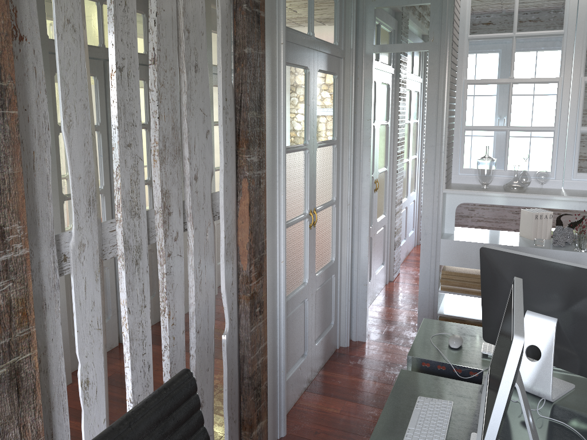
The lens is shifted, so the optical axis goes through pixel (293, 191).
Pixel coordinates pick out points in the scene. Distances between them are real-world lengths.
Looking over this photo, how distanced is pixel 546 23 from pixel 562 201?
119 centimetres

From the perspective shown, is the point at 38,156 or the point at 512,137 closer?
the point at 38,156

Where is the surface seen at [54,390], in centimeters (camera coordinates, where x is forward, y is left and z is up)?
(137, 65, -54)

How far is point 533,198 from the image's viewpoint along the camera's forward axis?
3424 millimetres

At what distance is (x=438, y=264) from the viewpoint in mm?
3549

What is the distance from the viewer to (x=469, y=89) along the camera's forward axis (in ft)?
12.0

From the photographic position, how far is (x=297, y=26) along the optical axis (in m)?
2.76

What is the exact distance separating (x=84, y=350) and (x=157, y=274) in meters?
2.75

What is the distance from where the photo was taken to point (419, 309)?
144 inches

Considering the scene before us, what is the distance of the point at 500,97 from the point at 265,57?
2.03 metres

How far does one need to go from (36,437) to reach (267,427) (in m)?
1.51

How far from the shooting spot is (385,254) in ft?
16.5

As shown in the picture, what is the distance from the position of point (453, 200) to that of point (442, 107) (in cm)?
69

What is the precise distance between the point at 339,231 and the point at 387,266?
67.2 inches

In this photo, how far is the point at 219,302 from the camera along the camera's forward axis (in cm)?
464

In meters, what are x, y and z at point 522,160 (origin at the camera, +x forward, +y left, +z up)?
(3.57, -1.61, 0.22)

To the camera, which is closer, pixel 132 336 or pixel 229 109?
pixel 132 336

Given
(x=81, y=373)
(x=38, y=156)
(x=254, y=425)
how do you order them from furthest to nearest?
(x=254, y=425) → (x=81, y=373) → (x=38, y=156)

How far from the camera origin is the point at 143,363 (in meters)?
1.71

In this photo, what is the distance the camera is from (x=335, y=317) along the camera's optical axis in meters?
3.65

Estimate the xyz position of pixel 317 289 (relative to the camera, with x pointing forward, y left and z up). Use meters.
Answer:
(3.32, -0.16, -0.64)

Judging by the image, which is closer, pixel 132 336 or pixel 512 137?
pixel 132 336

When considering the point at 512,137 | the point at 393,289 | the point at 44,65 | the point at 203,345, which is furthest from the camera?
the point at 393,289
